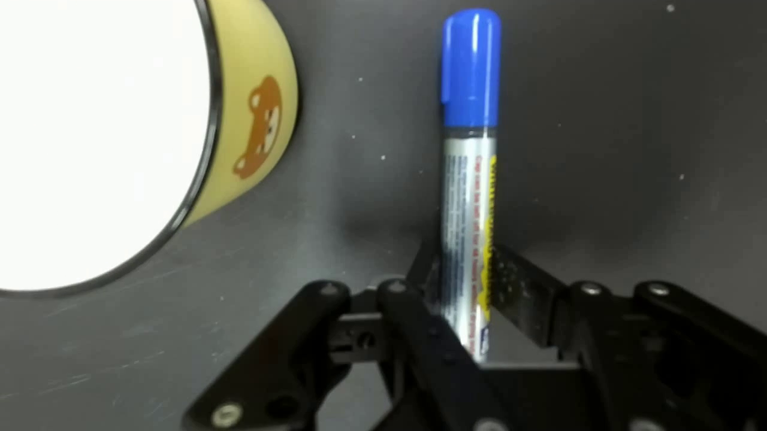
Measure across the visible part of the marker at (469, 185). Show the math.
Actual span ≈ 1.8 cm
Endpoints: (443, 184), (494, 186)
Span in pixels = sqrt((494 - 443)^2 + (186 - 184)^2) = 51 px
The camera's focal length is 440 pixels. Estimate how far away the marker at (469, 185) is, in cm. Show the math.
Distance = focal length * actual span / span in pixels = 440 * 1.8 / 51 = 15.5 cm
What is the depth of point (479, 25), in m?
0.14
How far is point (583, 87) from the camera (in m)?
0.16
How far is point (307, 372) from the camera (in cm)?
9.1
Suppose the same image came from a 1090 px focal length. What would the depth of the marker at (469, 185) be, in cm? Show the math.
Distance = focal length * actual span / span in pixels = 1090 * 1.8 / 51 = 38.5 cm
